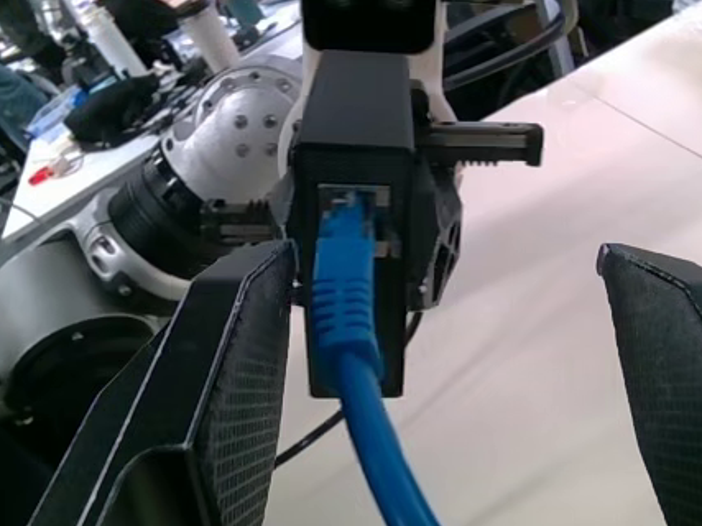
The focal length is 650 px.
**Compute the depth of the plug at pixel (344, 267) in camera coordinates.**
Estimated at 4.4 inches.

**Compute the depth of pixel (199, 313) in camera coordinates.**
Estimated at 3.0 inches.

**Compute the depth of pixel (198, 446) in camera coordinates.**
Estimated at 2.5 inches.

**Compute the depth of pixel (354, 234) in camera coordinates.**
Estimated at 4.9 inches.

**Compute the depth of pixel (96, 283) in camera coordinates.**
Estimated at 11.5 inches.

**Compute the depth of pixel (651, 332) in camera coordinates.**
Estimated at 3.3 inches.

